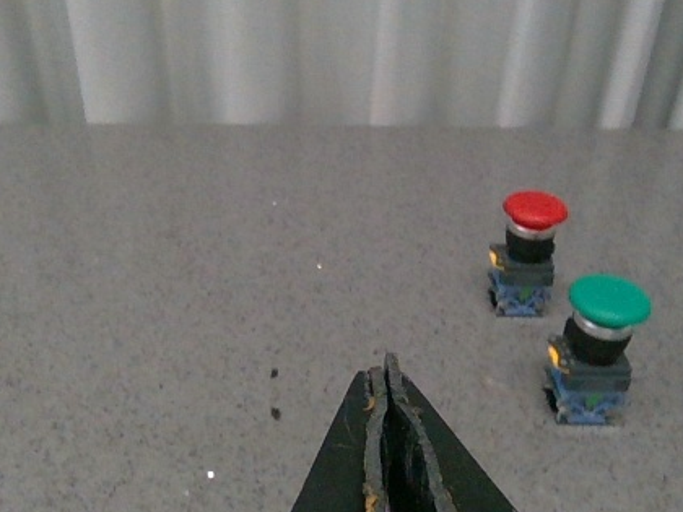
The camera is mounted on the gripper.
pixel (371, 49) observed depth:
26.7 in
pixel (280, 117) observed depth:
28.4 in
pixel (111, 275) observed depth:
18.0 in
pixel (578, 457) observed depth:
12.9 in
